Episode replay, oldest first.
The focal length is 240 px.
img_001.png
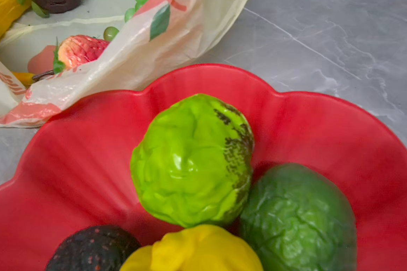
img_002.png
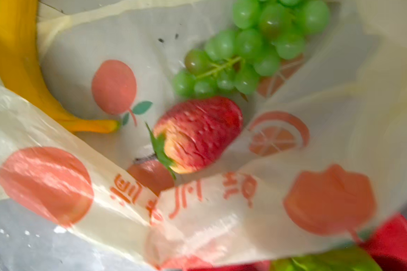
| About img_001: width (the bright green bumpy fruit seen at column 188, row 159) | 5.7 cm |
